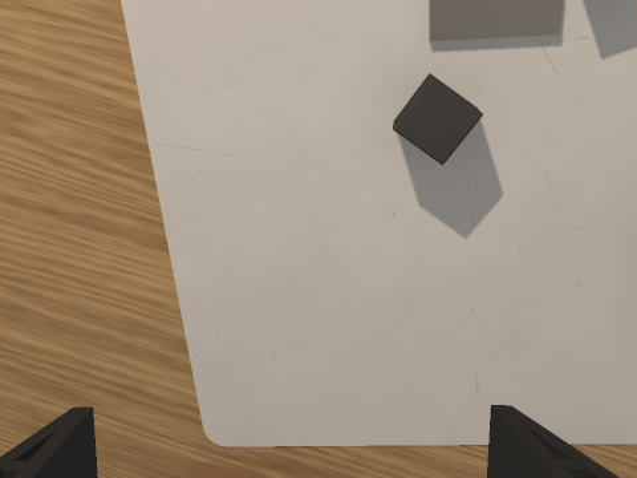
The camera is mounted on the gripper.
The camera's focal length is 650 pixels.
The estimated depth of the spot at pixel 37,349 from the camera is 48.6cm.
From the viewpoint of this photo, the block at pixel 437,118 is 36.1cm away.
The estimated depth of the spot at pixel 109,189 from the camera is 43.7cm.
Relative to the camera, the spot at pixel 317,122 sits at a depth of 40.5cm.
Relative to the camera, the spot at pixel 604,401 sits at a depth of 44.1cm.
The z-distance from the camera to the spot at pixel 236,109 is 40.8cm.
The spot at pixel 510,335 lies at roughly 43.4cm from the camera.
